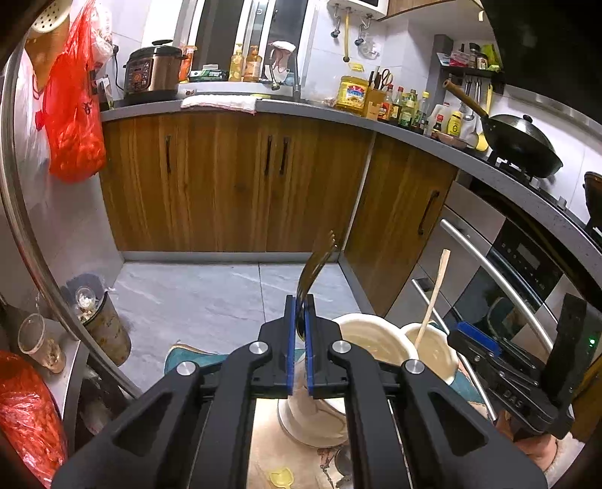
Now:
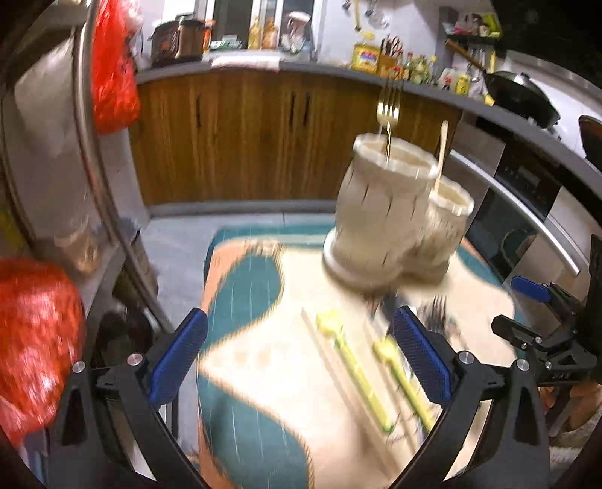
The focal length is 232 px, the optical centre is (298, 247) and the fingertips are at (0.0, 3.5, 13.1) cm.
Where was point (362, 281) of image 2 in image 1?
[316, 446]
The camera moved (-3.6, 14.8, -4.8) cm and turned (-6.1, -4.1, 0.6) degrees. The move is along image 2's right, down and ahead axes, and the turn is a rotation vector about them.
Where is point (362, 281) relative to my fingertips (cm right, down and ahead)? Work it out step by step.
In image 1: (316, 446)
Lens distortion: too large to triangulate
Depth ≈ 24.4 cm
Right of the camera ≈ 6.9 cm
Down from the camera ≈ 3.8 cm
Offset = (right, down, depth) − fingertips = (6.9, 3.8, 24.4) − (0.0, 3.5, 13.1) = (6.9, 0.3, 11.3) cm
Between the fingers? no
